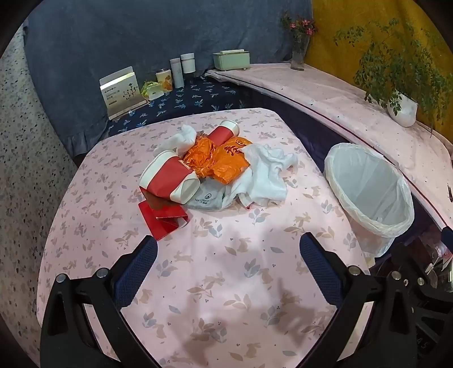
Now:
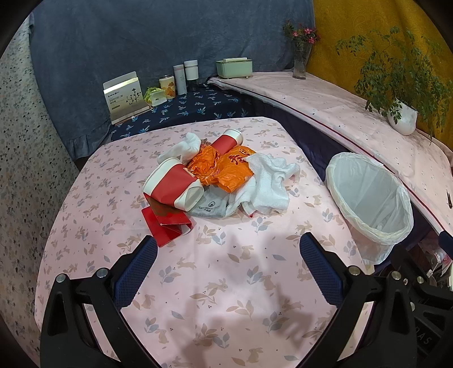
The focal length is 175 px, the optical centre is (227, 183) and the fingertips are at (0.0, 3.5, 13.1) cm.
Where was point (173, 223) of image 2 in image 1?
[170, 216]
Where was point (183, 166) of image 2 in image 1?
[178, 159]
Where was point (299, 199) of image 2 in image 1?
[297, 190]
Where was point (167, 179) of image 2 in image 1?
[163, 172]
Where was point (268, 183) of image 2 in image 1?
[265, 174]
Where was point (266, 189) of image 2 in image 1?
[263, 180]
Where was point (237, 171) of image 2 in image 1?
[233, 162]
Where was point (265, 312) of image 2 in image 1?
[263, 306]
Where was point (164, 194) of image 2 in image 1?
[160, 187]
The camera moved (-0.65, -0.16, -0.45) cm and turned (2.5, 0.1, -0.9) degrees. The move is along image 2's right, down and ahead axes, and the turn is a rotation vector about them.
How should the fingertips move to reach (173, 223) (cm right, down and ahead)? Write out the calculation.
Match in image 1: (170, 216)
Lens distortion: small
With the camera's turn undone = (170, 216) rotated by (-2.5, -0.1, 0.9) degrees = (169, 223)
Parallax in x = 169 − 173 = -4 px, too small to triangulate
Estimated depth ≈ 25.2 cm
Right of the camera ≈ -8.1 cm
Down from the camera ≈ 6.0 cm
Offset = (right, down, depth) − fingertips = (-8.1, 6.0, 25.2) − (0.0, 3.5, 13.1) = (-8.1, 2.5, 12.1) cm
Would the fingertips close on that exact spot? no
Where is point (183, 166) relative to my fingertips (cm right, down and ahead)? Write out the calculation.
Match in image 1: (178, 159)
Lens distortion: small
With the camera's turn undone = (178, 159) rotated by (-2.5, -0.1, 0.9) degrees = (178, 166)
Parallax in x = 178 − 183 = -5 px, too small to triangulate
Estimated depth ≈ 30.1 cm
Right of the camera ≈ -7.8 cm
Down from the camera ≈ -3.1 cm
Offset = (right, down, depth) − fingertips = (-7.8, -3.1, 30.1) − (0.0, 3.5, 13.1) = (-7.8, -6.6, 17.0) cm
Would the fingertips close on that exact spot? no
